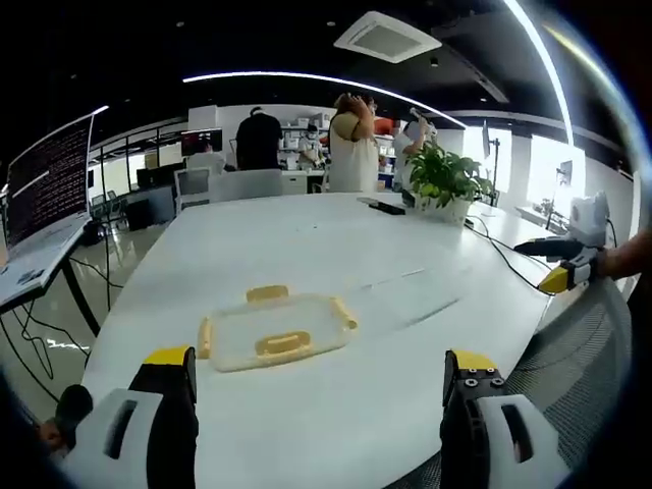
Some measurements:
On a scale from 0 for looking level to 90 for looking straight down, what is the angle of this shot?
23°

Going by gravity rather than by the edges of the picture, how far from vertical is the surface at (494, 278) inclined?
90°

